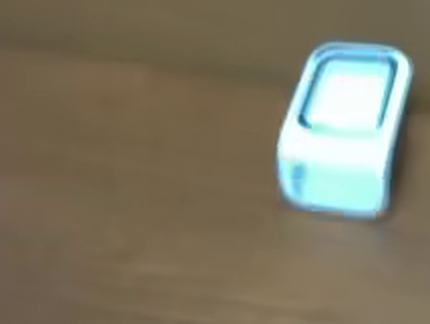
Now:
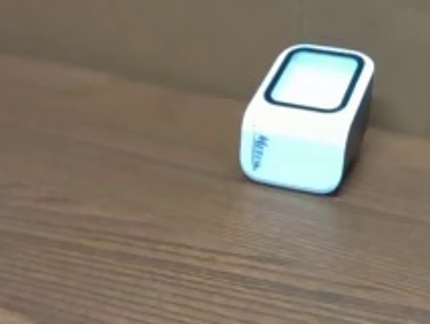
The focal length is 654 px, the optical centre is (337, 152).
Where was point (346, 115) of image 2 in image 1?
[384, 136]
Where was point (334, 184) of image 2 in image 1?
[380, 207]
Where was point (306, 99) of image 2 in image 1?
[341, 120]
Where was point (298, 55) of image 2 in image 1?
[329, 63]
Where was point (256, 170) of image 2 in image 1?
[300, 197]
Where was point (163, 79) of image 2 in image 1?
[199, 68]
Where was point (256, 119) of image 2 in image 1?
[291, 147]
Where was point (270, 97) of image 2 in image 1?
[304, 119]
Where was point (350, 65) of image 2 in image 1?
[384, 71]
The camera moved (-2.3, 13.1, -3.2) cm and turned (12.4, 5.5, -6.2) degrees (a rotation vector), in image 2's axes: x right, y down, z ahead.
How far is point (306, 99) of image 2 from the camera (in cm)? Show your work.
Same point in image 1: (341, 120)
Lens distortion: small
Corrected for the turn = (341, 120) rotated by (-12.4, -5.5, 6.2) degrees = (273, 260)
Parallax in y = 260 - 99 = 161 px
Pixels from centre = 260 - 152 = 108 px
Depth = (focal length · move down - pixels from centre · move ahead) / parallax = (654 · 13.1 - 108 · (-3.2)) / 161 = (8567.4 - (-345.6)) / 161 = 8913 / 161 = 55.4 cm
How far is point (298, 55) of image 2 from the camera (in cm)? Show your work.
Same point in image 1: (329, 63)
Lens distortion: small
Corrected for the turn = (329, 63) rotated by (-12.4, -5.5, 6.2) degrees = (268, 201)
Parallax in y = 201 - 55 = 146 px
Pixels from centre = 201 - 152 = 49 px
Depth = (focal length · move down - pixels from centre · move ahead) / parallax = (654 · 13.1 - 49 · (-3.2)) / 146 = (8567.4 - (-156.8)) / 146 = 8724.2 / 146 = 59.8 cm
